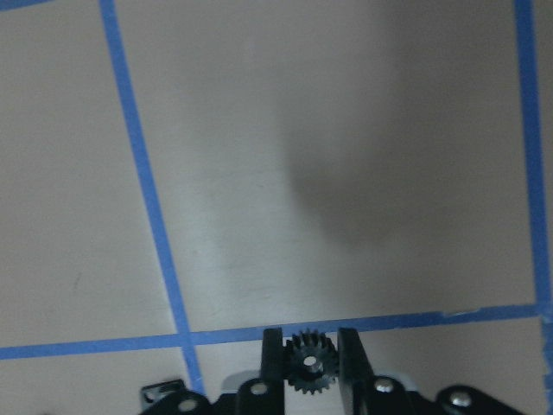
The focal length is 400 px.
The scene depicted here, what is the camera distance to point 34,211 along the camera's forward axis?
0.279m

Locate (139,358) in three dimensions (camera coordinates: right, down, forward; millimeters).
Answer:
(-102, 109, 292)

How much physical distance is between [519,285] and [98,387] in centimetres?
30.5

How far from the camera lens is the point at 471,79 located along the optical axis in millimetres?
237

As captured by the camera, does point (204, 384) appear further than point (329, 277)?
Yes

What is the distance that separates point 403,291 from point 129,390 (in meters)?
0.212

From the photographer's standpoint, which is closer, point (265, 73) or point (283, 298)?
point (265, 73)

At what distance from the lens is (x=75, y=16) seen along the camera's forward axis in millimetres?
252

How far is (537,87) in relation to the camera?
23.4 centimetres

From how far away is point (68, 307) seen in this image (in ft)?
0.953

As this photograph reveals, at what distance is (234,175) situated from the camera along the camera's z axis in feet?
0.856

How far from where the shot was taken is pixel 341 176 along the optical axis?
0.254 metres

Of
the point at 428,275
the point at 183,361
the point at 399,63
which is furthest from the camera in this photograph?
the point at 183,361

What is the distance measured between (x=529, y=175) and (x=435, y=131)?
63 millimetres

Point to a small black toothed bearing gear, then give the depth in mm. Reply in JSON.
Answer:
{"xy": [310, 370], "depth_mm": 125}

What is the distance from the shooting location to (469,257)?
0.256 metres

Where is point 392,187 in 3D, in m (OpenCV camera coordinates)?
(0.072, -0.014, 0.252)

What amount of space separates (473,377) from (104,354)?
26.2 cm
